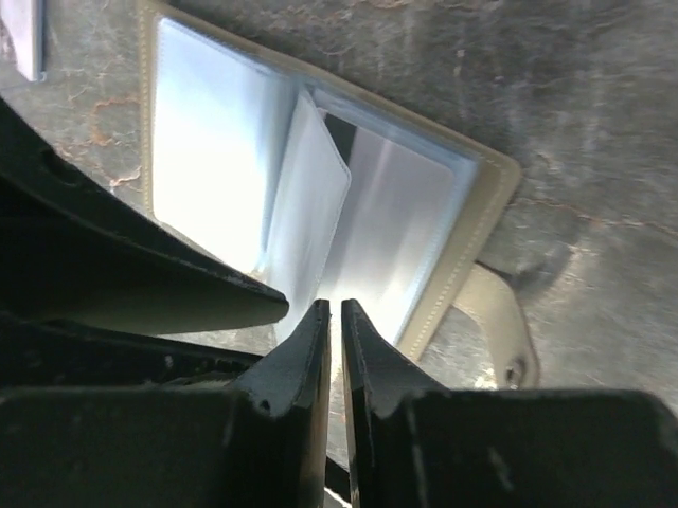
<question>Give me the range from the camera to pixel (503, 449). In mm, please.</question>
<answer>That's 31 mm.</answer>
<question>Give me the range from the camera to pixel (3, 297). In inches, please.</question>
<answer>Estimated at 4.4 in.</answer>
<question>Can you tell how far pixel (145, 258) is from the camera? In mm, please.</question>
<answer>About 109 mm.</answer>
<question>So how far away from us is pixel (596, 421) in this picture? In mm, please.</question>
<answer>Roughly 32 mm.</answer>
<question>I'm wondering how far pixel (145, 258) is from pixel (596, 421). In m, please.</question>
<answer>Roughly 0.101 m in a straight line.</answer>
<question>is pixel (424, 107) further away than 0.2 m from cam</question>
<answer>No</answer>
